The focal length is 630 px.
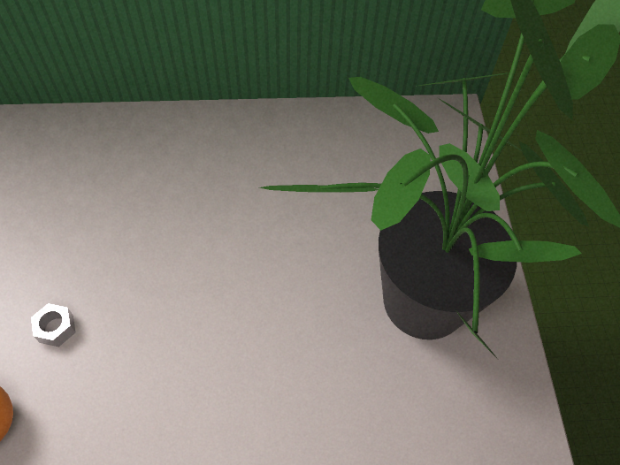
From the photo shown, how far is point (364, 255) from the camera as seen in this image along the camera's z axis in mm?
749

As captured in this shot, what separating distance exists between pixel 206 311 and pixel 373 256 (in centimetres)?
20.6

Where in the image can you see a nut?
(48, 316)

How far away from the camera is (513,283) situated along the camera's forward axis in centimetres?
73.5

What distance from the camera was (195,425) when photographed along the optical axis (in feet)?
2.107

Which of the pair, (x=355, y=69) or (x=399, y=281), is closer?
(x=399, y=281)

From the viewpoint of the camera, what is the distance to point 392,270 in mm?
601

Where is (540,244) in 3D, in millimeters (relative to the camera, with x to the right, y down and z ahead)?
(168, 9, 453)

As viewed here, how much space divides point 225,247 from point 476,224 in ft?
0.972

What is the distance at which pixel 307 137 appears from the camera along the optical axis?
84.0 centimetres

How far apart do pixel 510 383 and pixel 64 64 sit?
66.3 cm

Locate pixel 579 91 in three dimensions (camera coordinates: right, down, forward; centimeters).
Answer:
(16.0, -8.3, 36.8)

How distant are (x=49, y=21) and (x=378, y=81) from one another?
42.1 cm

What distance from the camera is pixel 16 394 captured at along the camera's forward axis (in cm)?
65.4

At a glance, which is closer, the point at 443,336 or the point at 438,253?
the point at 438,253

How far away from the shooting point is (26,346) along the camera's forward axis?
2.234 ft

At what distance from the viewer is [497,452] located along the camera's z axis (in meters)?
0.636
